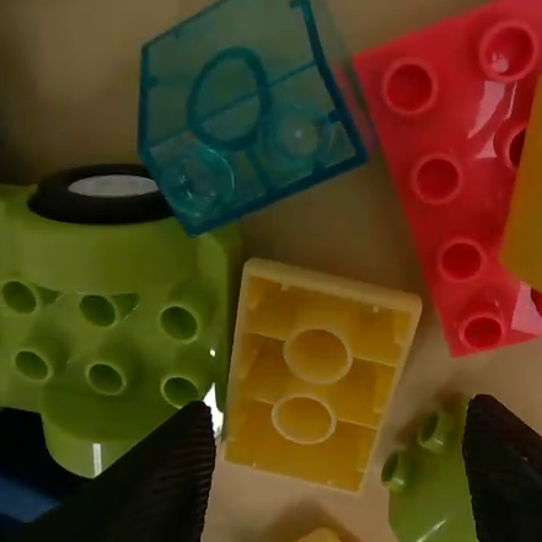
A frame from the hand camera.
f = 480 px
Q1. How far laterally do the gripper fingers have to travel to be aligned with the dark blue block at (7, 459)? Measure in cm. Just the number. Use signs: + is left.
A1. 6.9

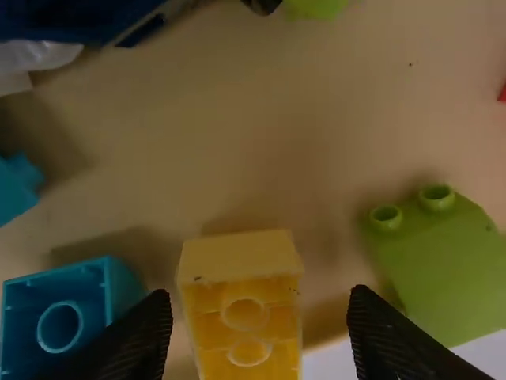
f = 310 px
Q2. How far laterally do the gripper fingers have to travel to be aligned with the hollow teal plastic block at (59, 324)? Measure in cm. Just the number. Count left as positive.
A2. 5.4

